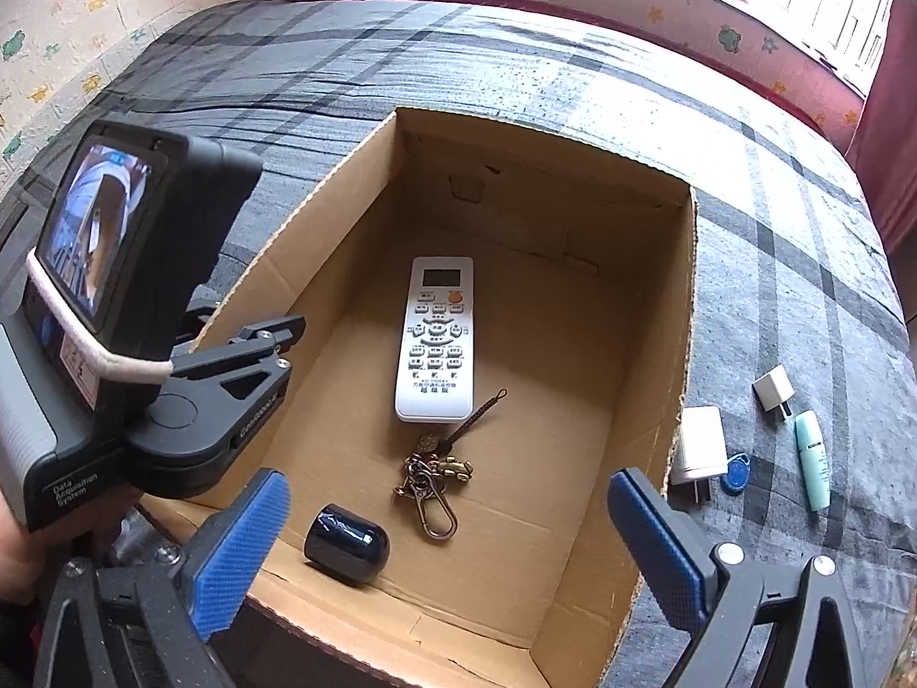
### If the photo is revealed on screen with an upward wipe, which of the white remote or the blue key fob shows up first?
The blue key fob

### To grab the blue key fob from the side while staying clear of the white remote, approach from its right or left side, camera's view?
Right

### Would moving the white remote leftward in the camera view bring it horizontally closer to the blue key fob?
No

